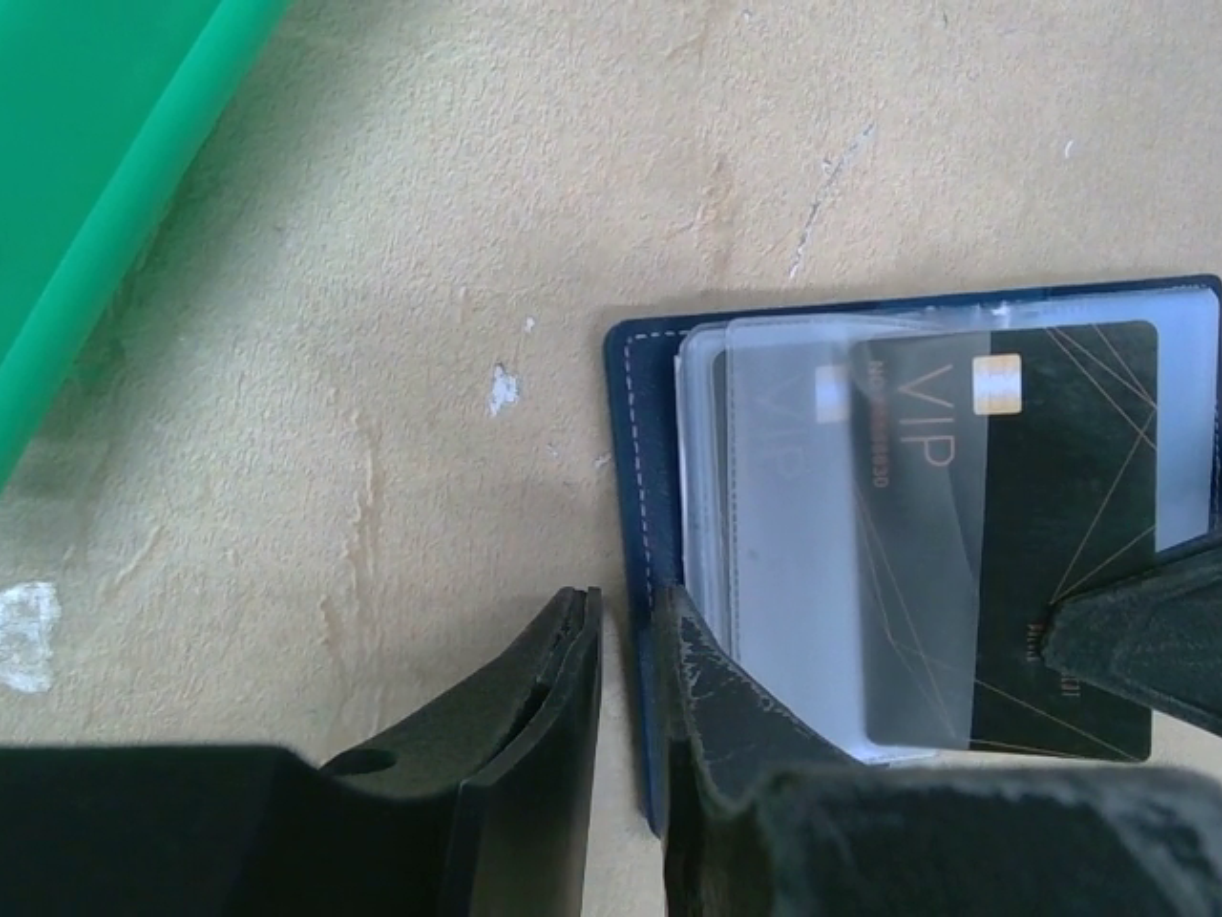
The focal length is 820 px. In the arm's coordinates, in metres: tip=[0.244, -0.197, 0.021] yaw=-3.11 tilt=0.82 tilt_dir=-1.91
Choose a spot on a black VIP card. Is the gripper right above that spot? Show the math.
Black VIP card: at (1003, 428)
Where the gripper would land: (613, 595)
Error right in the image ≈ 0.073 m
Error up in the image ≈ 0.031 m
Image right, in the arm's axes = (cos(yaw), sin(yaw)) = (cos(-3.11), sin(-3.11)) = (-1.000, -0.032)
Image up, in the arm's axes = (-sin(yaw), cos(yaw)) = (0.032, -1.000)
Move = error right × image right + error up × image up = 0.073 × (-1.000, -0.032) + 0.031 × (0.032, -1.000) = (-0.072, -0.033) m
New position = tip + move = (0.244, -0.197) + (-0.072, -0.033) = (0.172, -0.230) m
Distance to move = √((-0.072)² + (-0.033)²) = 0.079 m
Lined up (within 0.02 m)? 0.079 ≥ 0.02, so no
